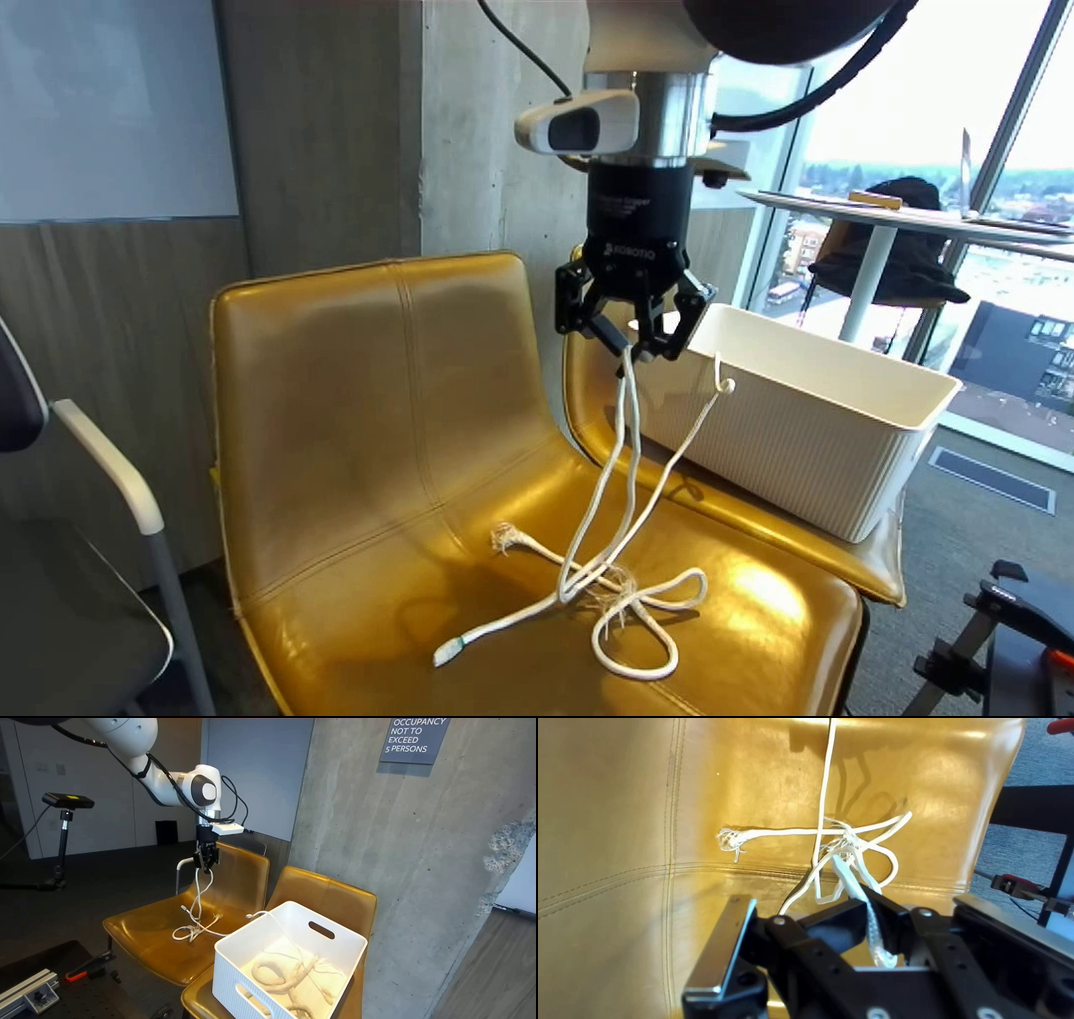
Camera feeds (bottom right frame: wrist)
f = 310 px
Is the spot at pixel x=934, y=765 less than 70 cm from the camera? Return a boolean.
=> True
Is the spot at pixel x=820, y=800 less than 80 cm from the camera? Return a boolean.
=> True
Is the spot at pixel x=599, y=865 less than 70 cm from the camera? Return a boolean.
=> True
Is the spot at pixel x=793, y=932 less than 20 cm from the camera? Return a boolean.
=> True
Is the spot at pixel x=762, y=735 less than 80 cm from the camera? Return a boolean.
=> True
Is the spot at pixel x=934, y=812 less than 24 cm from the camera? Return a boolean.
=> False
